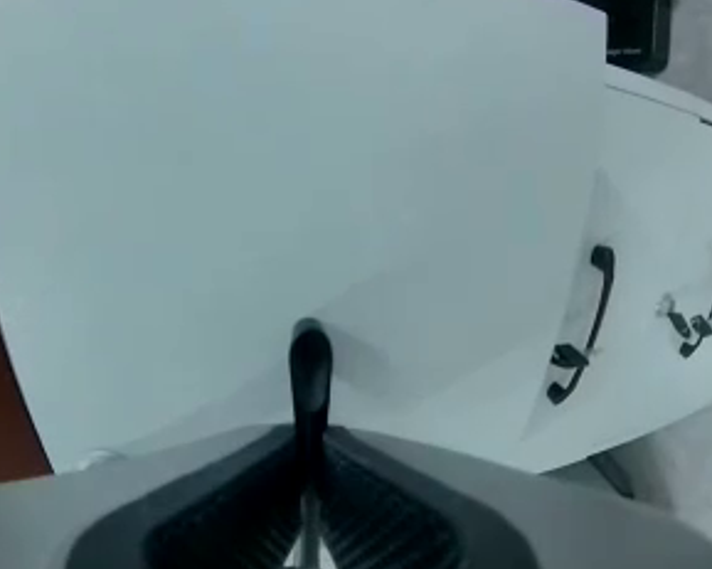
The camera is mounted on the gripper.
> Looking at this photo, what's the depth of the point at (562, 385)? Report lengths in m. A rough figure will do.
Looks like 0.28 metres.
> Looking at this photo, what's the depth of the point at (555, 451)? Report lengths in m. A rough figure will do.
Looks like 0.33 metres.
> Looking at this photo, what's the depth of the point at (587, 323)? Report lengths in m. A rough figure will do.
Looks like 0.27 metres.
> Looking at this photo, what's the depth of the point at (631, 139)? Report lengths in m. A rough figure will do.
Looks like 0.22 metres.
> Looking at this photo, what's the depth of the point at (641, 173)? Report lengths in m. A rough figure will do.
Looks like 0.23 metres.
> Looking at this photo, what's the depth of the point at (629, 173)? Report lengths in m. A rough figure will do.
Looks like 0.23 metres.
